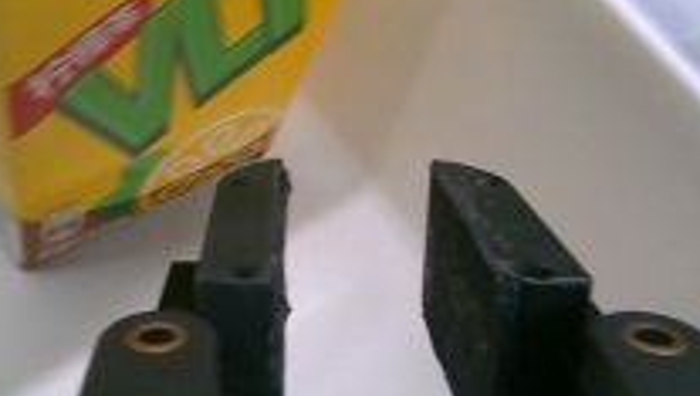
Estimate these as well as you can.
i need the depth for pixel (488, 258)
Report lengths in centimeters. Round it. about 8 centimeters
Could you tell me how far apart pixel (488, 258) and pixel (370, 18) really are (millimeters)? about 96 millimeters
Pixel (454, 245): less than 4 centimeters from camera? no
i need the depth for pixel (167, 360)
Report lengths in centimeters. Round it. about 7 centimeters
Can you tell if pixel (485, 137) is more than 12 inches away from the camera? no
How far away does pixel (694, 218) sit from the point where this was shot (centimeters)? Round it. about 13 centimeters
